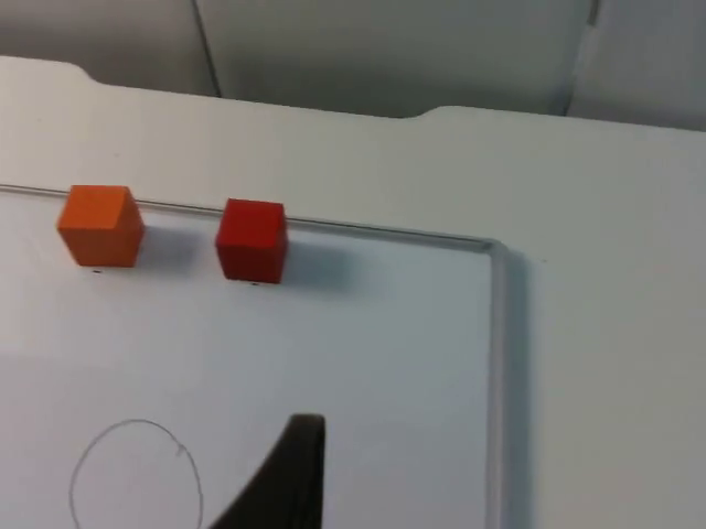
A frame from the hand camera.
<question>Going by the image alone, is the orange cube at (102, 228) on the right or the left of the red cube at (250, 239)?</question>
<answer>left</answer>
<question>Work out the camera-relative left/right, up/down and forward/back move that takes the drawn circle at (136, 479) to the spot where the red cube at (250, 239) is. (Unit: centimeters)</question>
<answer>right by 7.3 cm, then up by 17.5 cm, then forward by 5.3 cm</answer>
<question>In terms of the image's left and right, which way does the red cube at (250, 239) go to reach the thin black circle at (102, 435)?</question>
<answer>left</answer>
<question>Which vertical direction in the frame gets the thin black circle at (102, 435) over to the red cube at (250, 239)?</question>
<answer>up</answer>
<question>To reach the orange cube at (102, 228) in this image, which way should the thin black circle at (102, 435) go vertically?</question>
<answer>up</answer>
